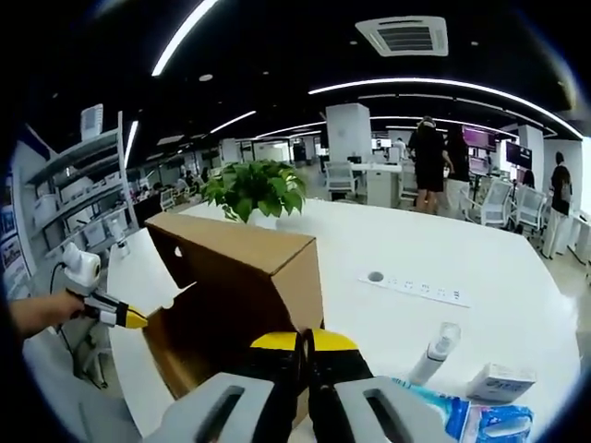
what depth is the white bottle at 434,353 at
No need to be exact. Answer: It's about 0.16 metres away.
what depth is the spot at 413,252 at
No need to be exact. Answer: It's about 0.53 metres away.
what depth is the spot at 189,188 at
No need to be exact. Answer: It's about 4.89 metres away.
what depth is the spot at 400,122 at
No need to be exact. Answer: It's about 5.01 metres away.
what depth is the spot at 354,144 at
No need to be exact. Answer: It's about 4.91 metres away.
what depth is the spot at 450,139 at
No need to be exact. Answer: It's about 1.76 metres away.
